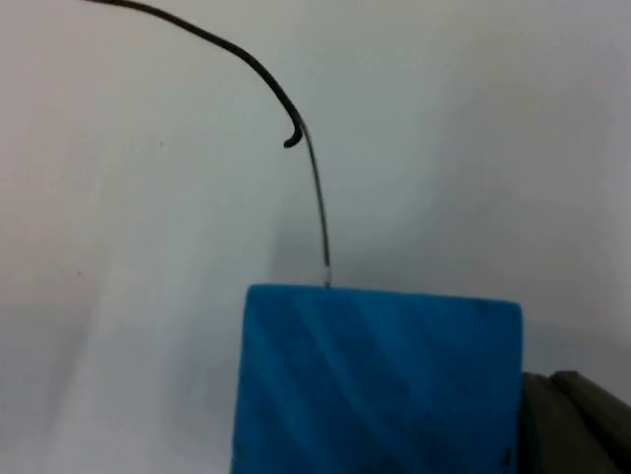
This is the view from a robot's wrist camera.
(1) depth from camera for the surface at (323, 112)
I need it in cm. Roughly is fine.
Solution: The depth is 17 centimetres.
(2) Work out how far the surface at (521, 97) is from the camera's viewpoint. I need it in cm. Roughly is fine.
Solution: It's 17 centimetres away.
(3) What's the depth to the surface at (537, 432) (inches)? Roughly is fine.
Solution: I'd say 4 inches.
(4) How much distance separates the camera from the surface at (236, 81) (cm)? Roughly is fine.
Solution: 17 centimetres.
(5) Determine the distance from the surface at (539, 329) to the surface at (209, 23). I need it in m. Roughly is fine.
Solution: ~0.12 metres
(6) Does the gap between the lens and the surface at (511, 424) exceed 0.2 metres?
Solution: No
